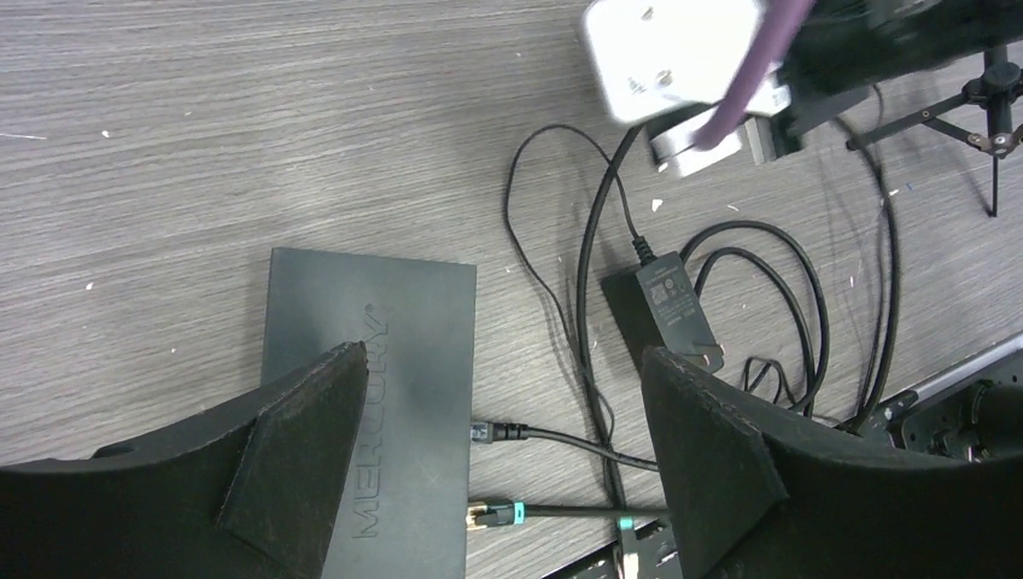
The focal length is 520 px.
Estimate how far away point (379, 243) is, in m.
0.282
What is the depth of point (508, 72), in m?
0.320
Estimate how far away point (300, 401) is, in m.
0.102
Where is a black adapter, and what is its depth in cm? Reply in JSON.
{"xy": [648, 292], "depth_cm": 28.8}
